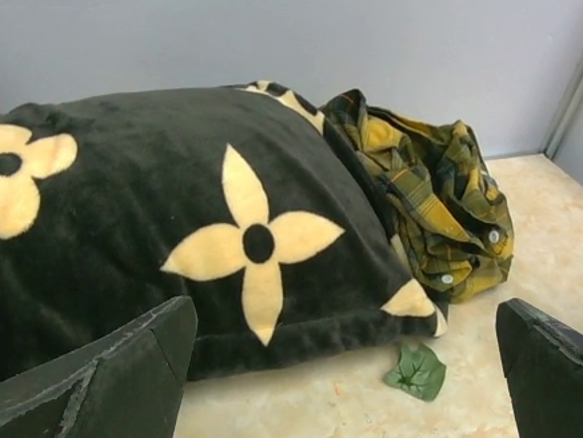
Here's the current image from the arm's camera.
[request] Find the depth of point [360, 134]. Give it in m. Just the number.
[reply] 0.610
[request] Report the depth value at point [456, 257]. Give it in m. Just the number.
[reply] 0.555
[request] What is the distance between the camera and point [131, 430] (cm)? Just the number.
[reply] 10.9
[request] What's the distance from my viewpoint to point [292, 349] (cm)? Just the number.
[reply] 47.5
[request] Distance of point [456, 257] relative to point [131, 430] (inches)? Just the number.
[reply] 19.5
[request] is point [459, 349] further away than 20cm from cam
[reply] yes
